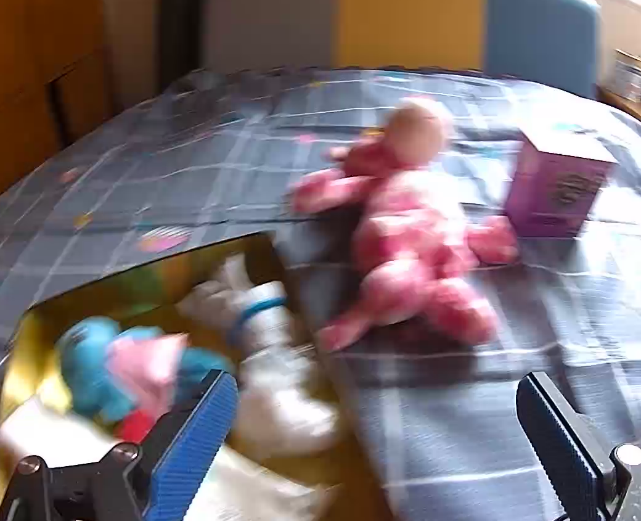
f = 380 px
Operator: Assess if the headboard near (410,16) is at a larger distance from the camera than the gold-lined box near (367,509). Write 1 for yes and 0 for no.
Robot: 1
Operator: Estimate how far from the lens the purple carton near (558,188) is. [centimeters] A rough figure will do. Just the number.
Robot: 34
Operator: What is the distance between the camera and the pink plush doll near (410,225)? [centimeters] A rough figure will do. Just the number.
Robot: 28
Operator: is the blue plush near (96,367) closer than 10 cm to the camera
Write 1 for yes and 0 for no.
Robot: 0
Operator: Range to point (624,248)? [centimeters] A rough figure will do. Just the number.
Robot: 37
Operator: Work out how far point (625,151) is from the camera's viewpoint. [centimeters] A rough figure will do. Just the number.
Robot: 50
